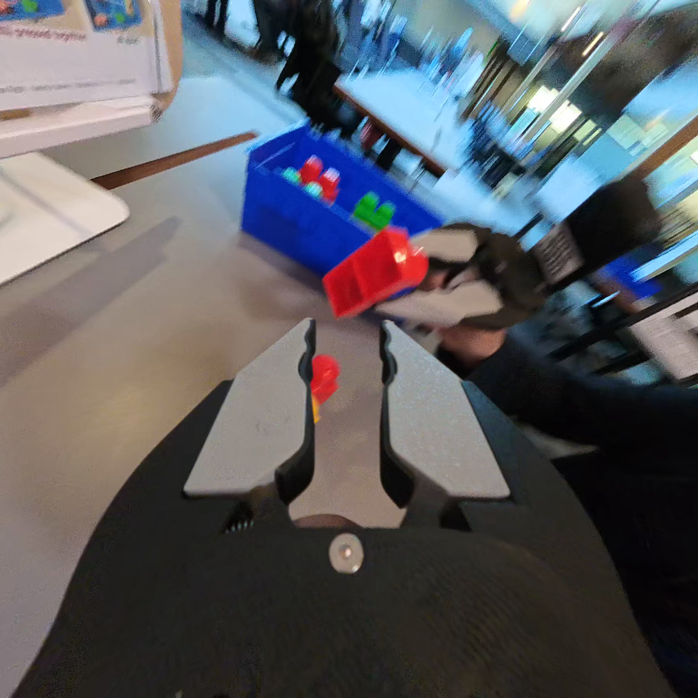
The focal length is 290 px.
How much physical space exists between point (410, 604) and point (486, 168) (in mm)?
6201

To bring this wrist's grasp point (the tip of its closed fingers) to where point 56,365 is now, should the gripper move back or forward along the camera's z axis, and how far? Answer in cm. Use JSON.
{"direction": "forward", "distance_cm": 6.0}

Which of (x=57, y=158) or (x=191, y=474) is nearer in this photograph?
(x=191, y=474)

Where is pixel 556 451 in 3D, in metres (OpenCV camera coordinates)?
(0.475, 0.235, 0.672)

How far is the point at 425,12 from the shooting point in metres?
4.352

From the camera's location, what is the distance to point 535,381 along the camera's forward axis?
440 mm

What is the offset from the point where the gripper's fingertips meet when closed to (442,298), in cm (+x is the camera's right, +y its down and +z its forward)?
(6.7, -2.1, 5.5)

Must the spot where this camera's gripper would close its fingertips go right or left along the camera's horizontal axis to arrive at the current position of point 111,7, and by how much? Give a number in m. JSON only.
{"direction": "left", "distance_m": 0.157}

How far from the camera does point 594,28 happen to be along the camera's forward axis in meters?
4.264

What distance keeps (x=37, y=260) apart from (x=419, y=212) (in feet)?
1.620

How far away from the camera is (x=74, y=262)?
26.1cm

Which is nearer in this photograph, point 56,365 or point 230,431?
point 230,431

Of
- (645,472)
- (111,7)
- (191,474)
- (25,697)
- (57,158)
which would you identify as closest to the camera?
(25,697)

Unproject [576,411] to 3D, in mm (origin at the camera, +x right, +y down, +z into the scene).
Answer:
(338, 93, 436)

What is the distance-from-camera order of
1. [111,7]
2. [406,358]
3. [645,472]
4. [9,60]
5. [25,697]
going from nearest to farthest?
1. [25,697]
2. [406,358]
3. [9,60]
4. [111,7]
5. [645,472]

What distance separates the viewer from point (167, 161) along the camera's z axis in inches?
15.86

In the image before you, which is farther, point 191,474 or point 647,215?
point 647,215

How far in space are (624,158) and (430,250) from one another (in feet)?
19.461

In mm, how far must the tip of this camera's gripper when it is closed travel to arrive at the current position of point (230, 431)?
90

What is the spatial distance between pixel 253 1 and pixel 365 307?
13.758 ft

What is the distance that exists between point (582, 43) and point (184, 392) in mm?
7155

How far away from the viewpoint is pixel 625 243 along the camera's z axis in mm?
182

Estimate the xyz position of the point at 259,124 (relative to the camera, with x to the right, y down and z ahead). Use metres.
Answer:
(-0.188, -0.475, 0.618)

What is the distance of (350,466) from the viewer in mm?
277

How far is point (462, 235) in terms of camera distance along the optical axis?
233mm

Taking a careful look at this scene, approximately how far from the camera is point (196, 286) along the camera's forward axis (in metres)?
0.310

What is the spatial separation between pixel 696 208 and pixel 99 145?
572.9cm
